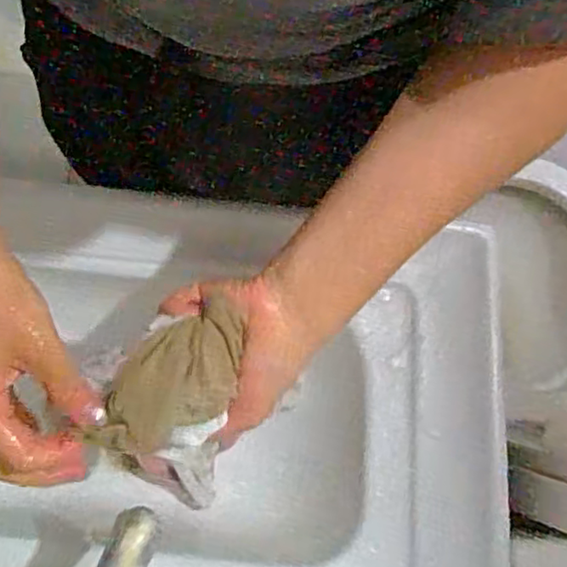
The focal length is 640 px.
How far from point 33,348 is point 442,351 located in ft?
1.13

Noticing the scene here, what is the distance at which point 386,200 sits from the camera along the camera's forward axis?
0.35m

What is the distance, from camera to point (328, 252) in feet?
1.18

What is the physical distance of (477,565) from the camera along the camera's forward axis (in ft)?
1.70

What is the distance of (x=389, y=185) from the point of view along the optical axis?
1.143 ft

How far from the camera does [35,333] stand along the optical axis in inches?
12.90

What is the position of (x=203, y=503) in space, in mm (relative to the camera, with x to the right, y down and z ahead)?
(-75, 193, 586)

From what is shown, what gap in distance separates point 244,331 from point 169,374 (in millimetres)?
49

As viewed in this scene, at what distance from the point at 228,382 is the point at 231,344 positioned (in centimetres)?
2.0

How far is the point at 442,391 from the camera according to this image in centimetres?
54.9

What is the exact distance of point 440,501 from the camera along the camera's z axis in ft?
1.74

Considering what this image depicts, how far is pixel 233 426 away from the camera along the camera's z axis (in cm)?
37.0

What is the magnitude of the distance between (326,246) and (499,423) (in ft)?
0.86

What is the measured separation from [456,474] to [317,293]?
0.822 feet

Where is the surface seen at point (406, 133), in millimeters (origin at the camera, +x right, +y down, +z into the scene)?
(63, -81, 343)

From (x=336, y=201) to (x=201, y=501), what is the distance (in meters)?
0.35

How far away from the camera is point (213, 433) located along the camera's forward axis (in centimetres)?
36.5

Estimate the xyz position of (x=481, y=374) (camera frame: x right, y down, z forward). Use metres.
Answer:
(0.155, 0.069, 0.546)
